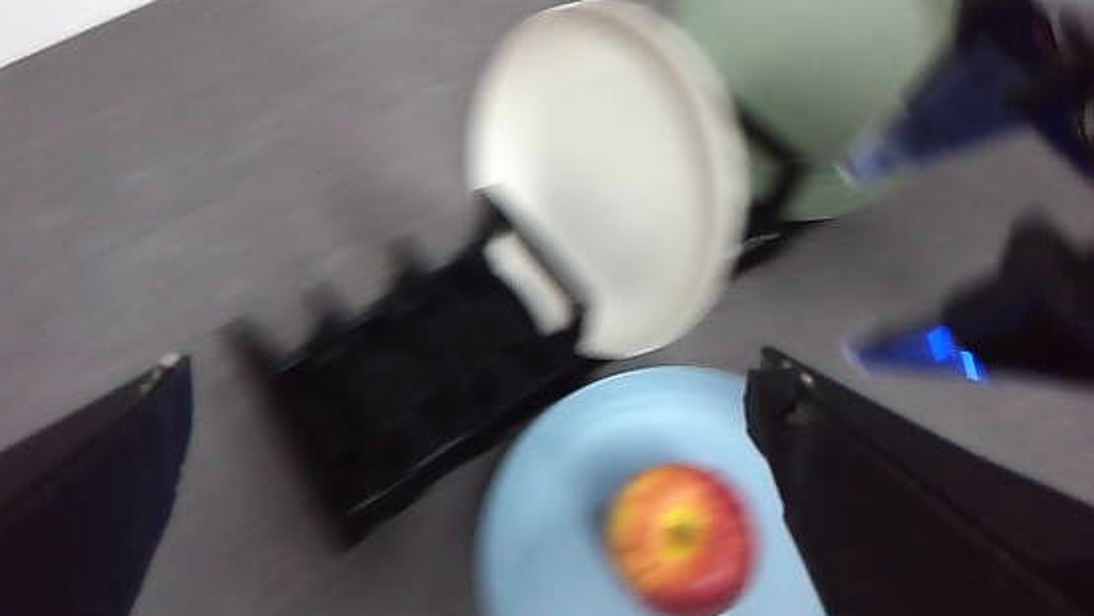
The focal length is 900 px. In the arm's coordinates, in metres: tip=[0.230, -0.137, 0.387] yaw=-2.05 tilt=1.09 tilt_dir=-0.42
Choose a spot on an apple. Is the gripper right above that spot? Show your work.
Apple: pixel (682, 541)
Spot straight below the gripper: below the image
Error right in the image ≈ 0.059 m
Error up in the image ≈ 0.096 m
Image right, in the arm's axes = (cos(yaw), sin(yaw)) = (cos(-2.05), sin(-2.05)) = (-0.461, -0.887)
Image up, in the arm's axes = (-sin(yaw), cos(yaw)) = (0.887, -0.461)
Move = error right × image right + error up × image up = 0.059 × (-0.461, -0.887) + 0.096 × (0.887, -0.461) = (0.058, -0.097) m
Target = tip + move = (0.230, -0.137) + (0.058, -0.097) = (0.288, -0.234) m
Distance to move = √(0.058² + (-0.097)²) = 0.113 m
Lined up (within 0.02 m)? 0.113 ≥ 0.02, so no
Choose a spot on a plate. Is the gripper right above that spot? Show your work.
Plate: pixel (548, 569)
Spot straight below the gripper: below the image
Error right in the image ≈ -0.007 m
Error up in the image ≈ 0.108 m
Image right, in the arm's axes = (cos(yaw), sin(yaw)) = (cos(-2.05), sin(-2.05)) = (-0.461, -0.887)
Image up, in the arm's axes = (-sin(yaw), cos(yaw)) = (0.887, -0.461)
Move = error right × image right + error up × image up = -0.007 × (-0.461, -0.887) + 0.108 × (0.887, -0.461) = (0.099, -0.044) m
Target = tip + move = (0.230, -0.137) + (0.099, -0.044) = (0.329, -0.181) m
Distance to move = √(0.099² + (-0.044)²) = 0.108 m
Lined up (within 0.02 m)? 0.108 ≥ 0.02, so no
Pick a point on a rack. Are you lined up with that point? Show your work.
Rack: pixel (419, 388)
Spot straight below the gripper: below the image
Error right in the image ≈ -0.076 m
Error up in the image ≈ 0.207 m
Image right, in the arm's axes = (cos(yaw), sin(yaw)) = (cos(-2.05), sin(-2.05)) = (-0.461, -0.887)
Image up, in the arm's axes = (-sin(yaw), cos(yaw)) = (0.887, -0.461)
Move = error right × image right + error up × image up = -0.076 × (-0.461, -0.887) + 0.207 × (0.887, -0.461) = (0.219, -0.028) m
Target = tip + move = (0.230, -0.137) + (0.219, -0.028) = (0.449, -0.165) m
Distance to move = √(0.219² + (-0.028)²) = 0.221 m
Lined up (within 0.02 m)? 0.221 ≥ 0.02, so no
